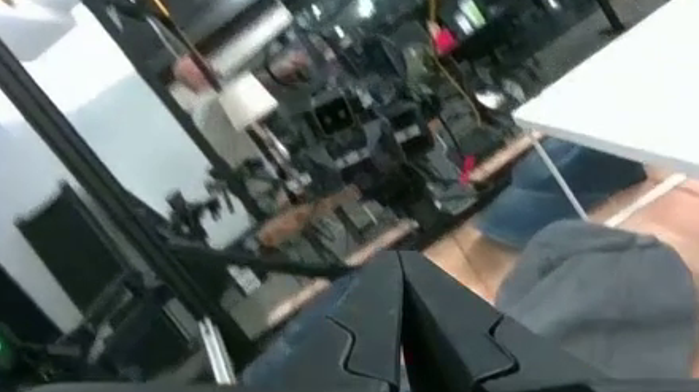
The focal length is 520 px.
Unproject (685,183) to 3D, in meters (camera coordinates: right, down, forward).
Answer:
(0.327, -0.012, 0.490)

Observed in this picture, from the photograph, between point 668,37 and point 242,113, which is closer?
point 668,37

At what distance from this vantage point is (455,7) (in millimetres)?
3704

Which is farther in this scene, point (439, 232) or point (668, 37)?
point (439, 232)

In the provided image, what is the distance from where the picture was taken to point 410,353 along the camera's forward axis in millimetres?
94

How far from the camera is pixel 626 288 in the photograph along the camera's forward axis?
351 millimetres

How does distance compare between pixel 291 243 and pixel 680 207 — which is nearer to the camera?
pixel 680 207

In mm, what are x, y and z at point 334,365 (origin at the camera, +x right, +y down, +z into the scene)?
(-2, 20, 61)

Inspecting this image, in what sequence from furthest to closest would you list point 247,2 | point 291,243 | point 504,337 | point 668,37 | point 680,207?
point 247,2 > point 291,243 > point 680,207 > point 668,37 > point 504,337

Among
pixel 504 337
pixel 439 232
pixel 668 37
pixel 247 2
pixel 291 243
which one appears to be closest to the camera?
pixel 504 337

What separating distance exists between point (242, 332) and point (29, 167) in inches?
150.37

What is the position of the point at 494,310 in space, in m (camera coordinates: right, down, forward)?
(0.022, 0.017, 0.077)

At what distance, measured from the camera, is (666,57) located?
0.353 metres

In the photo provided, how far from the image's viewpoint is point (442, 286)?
86 millimetres

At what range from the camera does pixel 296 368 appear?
0.199 feet

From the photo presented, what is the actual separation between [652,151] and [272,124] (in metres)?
1.888

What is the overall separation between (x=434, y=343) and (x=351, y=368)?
2.3cm

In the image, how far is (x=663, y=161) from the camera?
25.6 centimetres

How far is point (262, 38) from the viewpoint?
461.0cm

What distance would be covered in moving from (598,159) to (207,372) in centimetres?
64.8

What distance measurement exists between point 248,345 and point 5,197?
385.9cm

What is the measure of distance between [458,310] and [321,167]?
0.535 meters

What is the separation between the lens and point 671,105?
0.288 meters
